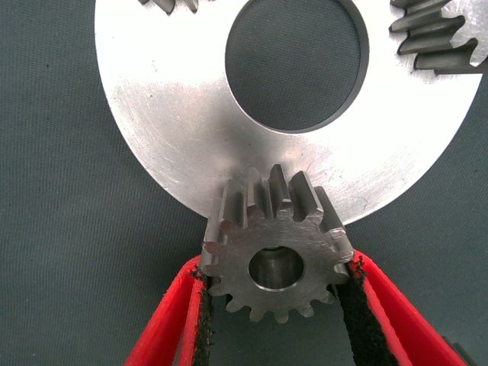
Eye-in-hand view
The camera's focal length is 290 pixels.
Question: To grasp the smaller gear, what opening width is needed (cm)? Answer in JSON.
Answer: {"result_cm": 3.7}

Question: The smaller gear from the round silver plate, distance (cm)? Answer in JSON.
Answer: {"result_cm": 6.2}

